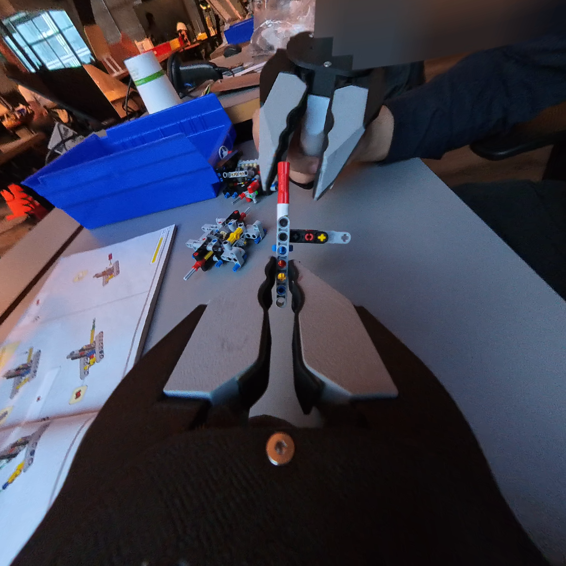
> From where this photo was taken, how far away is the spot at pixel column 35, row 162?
Approx. 64.1 in
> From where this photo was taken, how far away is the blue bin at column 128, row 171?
Approx. 13.8 in
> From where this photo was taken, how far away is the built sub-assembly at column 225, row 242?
Approx. 10.4 in
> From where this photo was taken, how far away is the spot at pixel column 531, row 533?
Approx. 4.1 in
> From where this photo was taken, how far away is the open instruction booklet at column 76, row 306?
Approx. 11.5 in
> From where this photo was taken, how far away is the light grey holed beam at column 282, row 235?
Approx. 5.5 in
